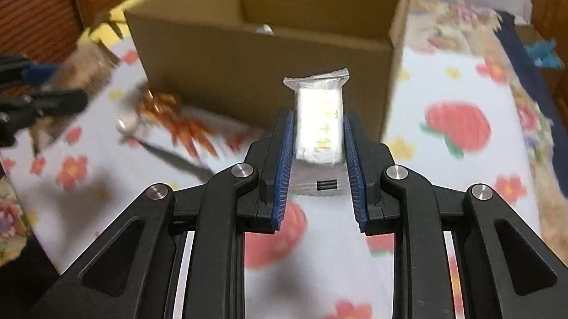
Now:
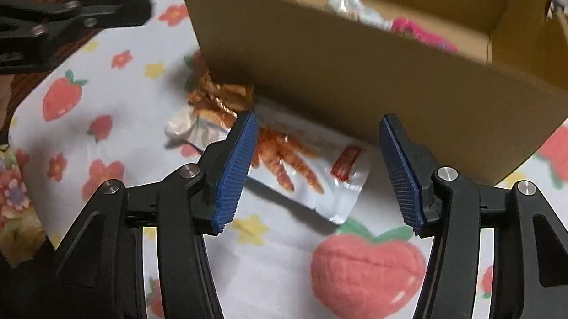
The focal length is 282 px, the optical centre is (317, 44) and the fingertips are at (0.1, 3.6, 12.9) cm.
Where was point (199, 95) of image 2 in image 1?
[143, 104]
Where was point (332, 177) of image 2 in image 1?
[226, 146]
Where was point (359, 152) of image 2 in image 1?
[249, 131]
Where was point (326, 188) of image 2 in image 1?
[220, 154]
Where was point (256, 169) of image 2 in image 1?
[174, 145]
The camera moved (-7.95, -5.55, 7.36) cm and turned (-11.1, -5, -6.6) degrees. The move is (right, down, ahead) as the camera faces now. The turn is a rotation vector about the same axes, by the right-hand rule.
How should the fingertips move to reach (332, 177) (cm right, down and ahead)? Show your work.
In image 1: (226, 146)
Lens distortion: large, but it mostly cancels out here
Corrected for the turn = (226, 146) rotated by (11.1, 5, 6.6) degrees = (249, 77)
Shift in y = 77 - 177 = -100 px
Pixels from centre = 77 - 44 = 33 px
Depth = (focal length * move down - pixels from centre * move ahead) / shift = (282 * (-5.55) - 33 * 7.36) / (-100) = (-1565.1 - 242.88) / (-100) = -1807.98 / (-100) = 18.1 cm
Right of the camera ≈ 1.0 cm
Down from the camera ≈ 9.2 cm
Offset = (right, down, depth) - fingertips = (1.0, 9.2, 18.1) - (0.1, 3.6, 12.9) = (0.9, 5.6, 5.2) cm
Is that point where the fingertips would close? no
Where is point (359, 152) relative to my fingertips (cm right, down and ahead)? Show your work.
In image 1: (249, 131)
Lens distortion: too large to triangulate
Estimated depth ≈ 20.3 cm
Right of the camera ≈ 3.2 cm
Down from the camera ≈ 8.3 cm
Offset = (right, down, depth) - fingertips = (3.2, 8.3, 20.3) - (0.1, 3.6, 12.9) = (3.1, 4.7, 7.4) cm
Is that point where the fingertips would close? no
